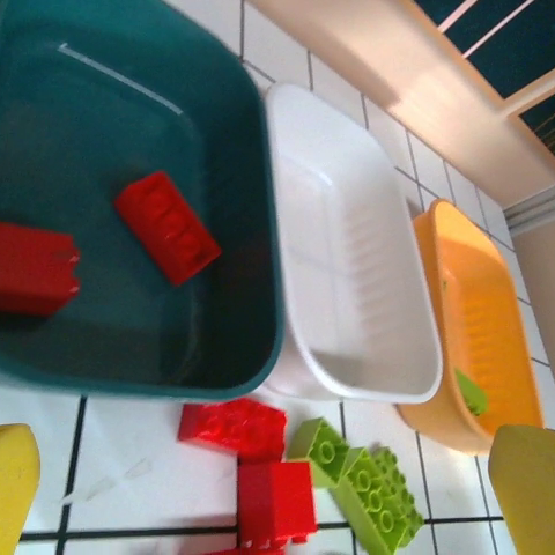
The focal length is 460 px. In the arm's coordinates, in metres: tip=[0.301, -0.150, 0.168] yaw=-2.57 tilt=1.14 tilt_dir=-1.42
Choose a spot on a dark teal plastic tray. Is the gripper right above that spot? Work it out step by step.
Dark teal plastic tray: at (246, 289)
Spot straight below the gripper: (22, 493)
Gap right in the image ≈ 0.086 m
Gap up in the image ≈ 0.112 m
Image right, in the arm's axes = (cos(yaw), sin(yaw)) = (cos(-2.57), sin(-2.57)) = (-0.841, -0.541)
Image up, in the arm's axes = (-sin(yaw), cos(yaw)) = (0.541, -0.841)
Move = gap right × image right + gap up × image up = 0.086 × (-0.841, -0.541) + 0.112 × (0.541, -0.841) = (-0.012, -0.141) m
Target = tip + move = (0.301, -0.150) + (-0.012, -0.141) = (0.289, -0.291) m
Length of the move = √((-0.012)² + (-0.141)²) = 0.142 m
Lined up (within 0.02 m)? 0.142 ≥ 0.02, so no
